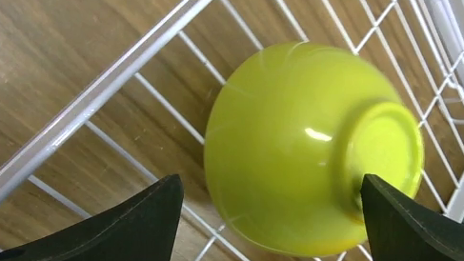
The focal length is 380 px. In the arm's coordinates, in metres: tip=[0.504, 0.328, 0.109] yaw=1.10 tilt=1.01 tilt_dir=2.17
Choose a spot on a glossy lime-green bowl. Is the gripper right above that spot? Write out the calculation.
Glossy lime-green bowl: pixel (307, 118)
Spot straight below the gripper: (270, 183)
Offset right in the picture ≈ 0.011 m
Offset up in the picture ≈ 0.026 m
Picture right, in the arm's axes = (cos(yaw), sin(yaw)) = (cos(1.10), sin(1.10)) = (0.454, 0.891)
Picture up, in the arm's axes = (-sin(yaw), cos(yaw)) = (-0.891, 0.454)
Move = offset right × picture right + offset up × picture up = 0.011 × (0.454, 0.891) + 0.026 × (-0.891, 0.454) = (-0.018, 0.022) m
Target = tip + move = (0.504, 0.328) + (-0.018, 0.022) = (0.486, 0.350) m
Length of the move = √((-0.018)² + 0.022²) = 0.028 m
Lined up (within 0.02 m)? 0.028 ≥ 0.02, so no
